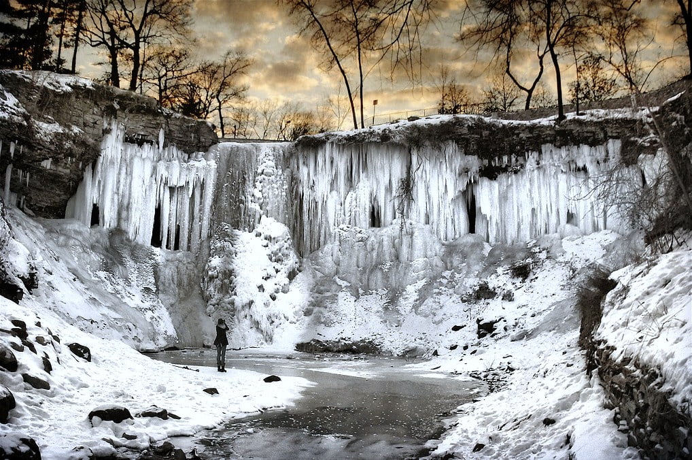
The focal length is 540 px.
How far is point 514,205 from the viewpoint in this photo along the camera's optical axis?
25.2m

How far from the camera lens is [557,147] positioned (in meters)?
25.2

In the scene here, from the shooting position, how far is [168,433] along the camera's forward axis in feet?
23.6

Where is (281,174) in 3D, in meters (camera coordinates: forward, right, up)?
(27.14, -3.26, 2.79)

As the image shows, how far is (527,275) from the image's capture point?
22.7 m

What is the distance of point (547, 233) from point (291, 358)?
41.7 feet

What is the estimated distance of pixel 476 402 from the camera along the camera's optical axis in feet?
33.5

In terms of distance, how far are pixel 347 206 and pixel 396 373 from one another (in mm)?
12235

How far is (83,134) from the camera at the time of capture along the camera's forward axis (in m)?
22.9

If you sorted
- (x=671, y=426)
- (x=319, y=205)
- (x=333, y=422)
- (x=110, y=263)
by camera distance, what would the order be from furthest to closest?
(x=319, y=205) → (x=110, y=263) → (x=333, y=422) → (x=671, y=426)

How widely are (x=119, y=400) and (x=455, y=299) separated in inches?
674

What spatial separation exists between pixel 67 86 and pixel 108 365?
15.7 m

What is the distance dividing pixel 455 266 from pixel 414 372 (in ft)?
31.8

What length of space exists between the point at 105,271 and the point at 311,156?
35.9 feet

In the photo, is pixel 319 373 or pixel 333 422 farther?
pixel 319 373

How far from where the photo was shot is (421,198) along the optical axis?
85.6ft

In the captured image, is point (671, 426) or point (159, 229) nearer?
point (671, 426)

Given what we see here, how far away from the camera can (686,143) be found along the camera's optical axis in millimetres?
8906

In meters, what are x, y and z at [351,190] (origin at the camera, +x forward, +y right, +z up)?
(26.70, 0.25, 1.93)

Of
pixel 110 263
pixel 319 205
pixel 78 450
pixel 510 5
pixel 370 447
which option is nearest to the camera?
pixel 510 5

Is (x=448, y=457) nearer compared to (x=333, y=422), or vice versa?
(x=448, y=457)

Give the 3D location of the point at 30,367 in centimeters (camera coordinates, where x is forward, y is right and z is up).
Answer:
(831, -485, -212)

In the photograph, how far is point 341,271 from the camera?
25906 mm
